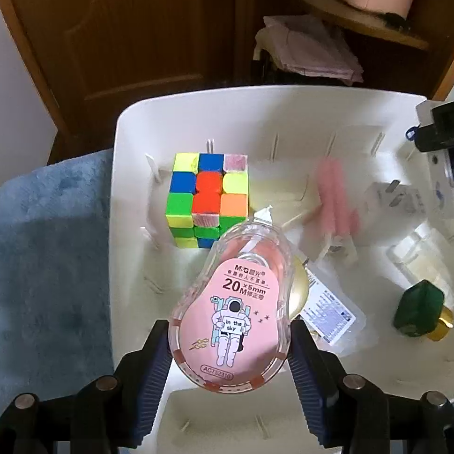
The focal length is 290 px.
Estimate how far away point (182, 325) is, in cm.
10.7
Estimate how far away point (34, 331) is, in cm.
19.9
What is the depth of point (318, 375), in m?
0.08
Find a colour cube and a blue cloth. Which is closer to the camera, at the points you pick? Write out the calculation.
Colour cube: pixel (207, 199), depth ~ 18.1 cm
Blue cloth: pixel (40, 316), depth ~ 20.4 cm
Depths: 18.1 < 20.4
Answer: colour cube
